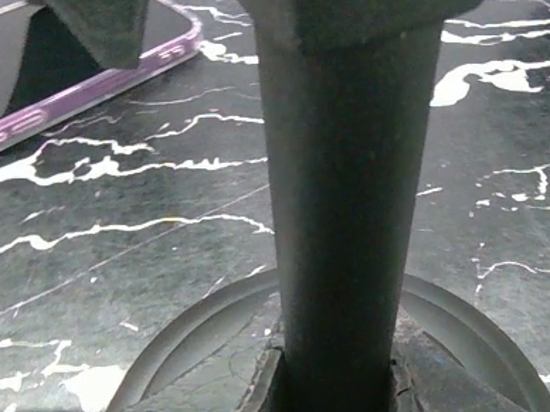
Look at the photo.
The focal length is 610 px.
**Tell me the distance between the camera and the spot at (126,224). I need it in centimeters.**
20.6 centimetres

**In this picture, how far from the camera is the spot at (323,392) in centimeters?**
9.5 centimetres

**how far away is the spot at (55,189) from the camera in this shot
I need it in centimeters.**
22.0 centimetres

**the spot at (526,405) or the spot at (350,282) nearer to camera**
The spot at (350,282)

**Give me the depth of the spot at (482,222). I need it in centimeters.**
19.8 centimetres

**In this picture, how far from the camera is the spot at (468,152) in centimeters?**
22.2 centimetres

